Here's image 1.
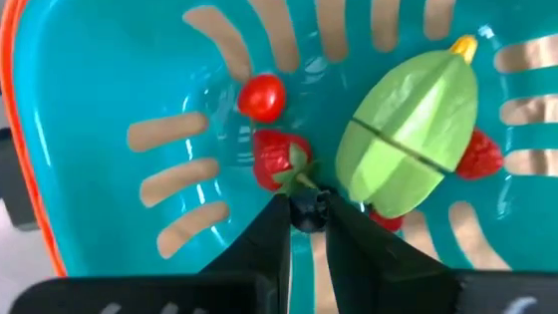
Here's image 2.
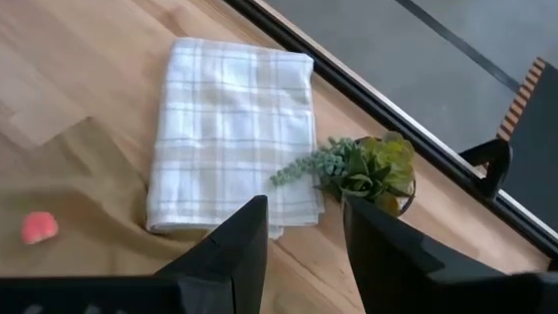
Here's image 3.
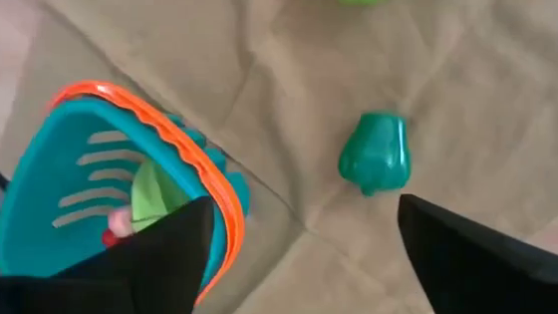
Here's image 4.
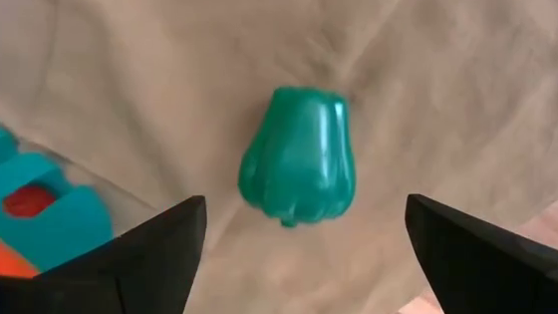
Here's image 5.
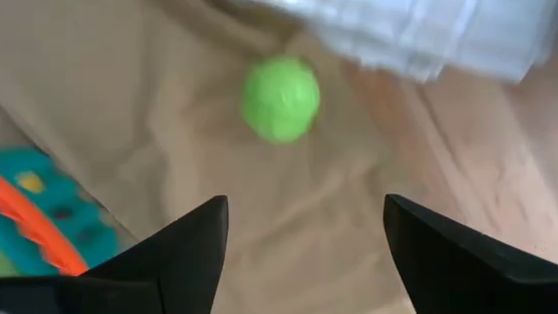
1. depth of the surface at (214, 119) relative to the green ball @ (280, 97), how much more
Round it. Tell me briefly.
About 5 cm further away.
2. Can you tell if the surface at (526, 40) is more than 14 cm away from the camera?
Yes.
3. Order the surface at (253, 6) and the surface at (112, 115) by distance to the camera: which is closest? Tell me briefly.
The surface at (253, 6).
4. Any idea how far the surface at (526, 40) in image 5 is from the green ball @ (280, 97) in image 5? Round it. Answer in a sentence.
I'd say 14 cm.
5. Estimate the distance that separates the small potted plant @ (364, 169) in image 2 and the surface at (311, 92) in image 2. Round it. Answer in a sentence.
They're about 14 cm apart.
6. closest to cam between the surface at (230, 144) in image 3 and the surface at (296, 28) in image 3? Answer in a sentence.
The surface at (296, 28) in image 3 is nearer.
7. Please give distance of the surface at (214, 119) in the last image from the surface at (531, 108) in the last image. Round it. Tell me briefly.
Just about 22 cm.
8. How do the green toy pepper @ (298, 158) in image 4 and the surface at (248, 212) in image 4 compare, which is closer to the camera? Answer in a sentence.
That would be the green toy pepper @ (298, 158) in image 4.
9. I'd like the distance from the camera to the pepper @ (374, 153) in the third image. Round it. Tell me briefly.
20 cm or so.
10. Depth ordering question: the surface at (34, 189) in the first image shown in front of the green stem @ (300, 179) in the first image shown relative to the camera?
Yes.
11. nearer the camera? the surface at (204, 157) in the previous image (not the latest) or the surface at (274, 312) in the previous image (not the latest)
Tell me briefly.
the surface at (204, 157) in the previous image (not the latest)
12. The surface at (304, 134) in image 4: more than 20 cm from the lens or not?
No.
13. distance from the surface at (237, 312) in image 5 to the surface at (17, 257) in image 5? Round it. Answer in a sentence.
I'd say 19 cm.
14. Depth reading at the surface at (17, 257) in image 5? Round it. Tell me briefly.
18 cm, roughly.
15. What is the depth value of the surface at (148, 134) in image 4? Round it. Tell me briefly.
16 cm from the camera.
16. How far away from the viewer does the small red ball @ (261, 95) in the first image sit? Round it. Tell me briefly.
Around 16 cm.
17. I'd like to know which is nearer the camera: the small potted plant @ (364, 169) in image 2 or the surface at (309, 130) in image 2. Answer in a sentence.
That would be the small potted plant @ (364, 169) in image 2.
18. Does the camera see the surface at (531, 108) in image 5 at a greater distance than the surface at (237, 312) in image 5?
No.
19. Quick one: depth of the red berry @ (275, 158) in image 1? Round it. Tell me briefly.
Somewhere near 16 cm.
